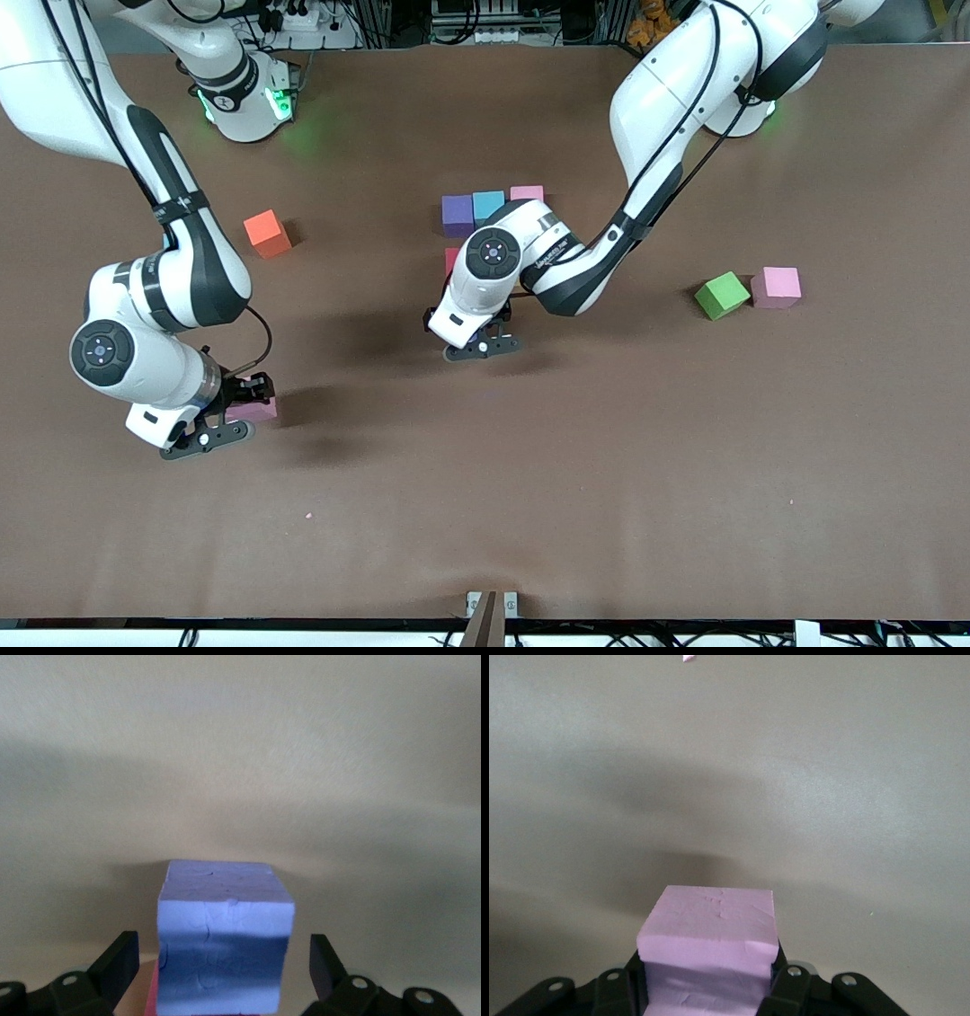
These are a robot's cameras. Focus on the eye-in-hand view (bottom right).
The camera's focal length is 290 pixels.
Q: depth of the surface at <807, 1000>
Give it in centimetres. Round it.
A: 10 centimetres
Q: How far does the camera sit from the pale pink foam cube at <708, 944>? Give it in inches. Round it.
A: 5 inches
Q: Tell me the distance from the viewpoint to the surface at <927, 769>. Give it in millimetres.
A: 237 millimetres
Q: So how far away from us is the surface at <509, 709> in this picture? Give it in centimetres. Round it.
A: 24 centimetres
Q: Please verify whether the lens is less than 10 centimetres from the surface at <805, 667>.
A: No
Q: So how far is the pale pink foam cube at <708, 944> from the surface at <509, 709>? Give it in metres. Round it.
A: 0.27 metres
